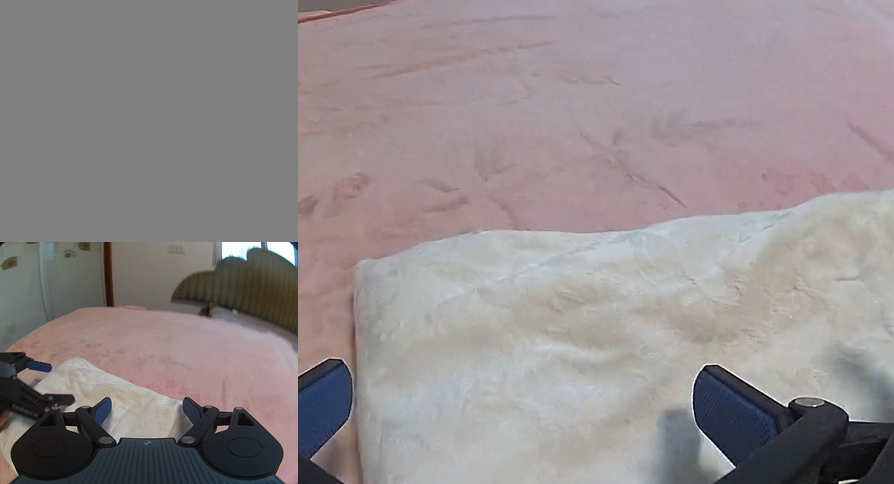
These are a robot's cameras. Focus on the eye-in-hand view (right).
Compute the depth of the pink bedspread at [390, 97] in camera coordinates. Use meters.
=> about 0.356 meters
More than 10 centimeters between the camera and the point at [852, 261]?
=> yep
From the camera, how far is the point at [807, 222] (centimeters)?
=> about 20.6 centimeters
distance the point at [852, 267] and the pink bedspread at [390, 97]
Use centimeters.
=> about 30.9 centimeters
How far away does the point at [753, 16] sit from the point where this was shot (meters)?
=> about 0.521 meters
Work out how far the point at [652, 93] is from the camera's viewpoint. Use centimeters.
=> about 36.5 centimeters
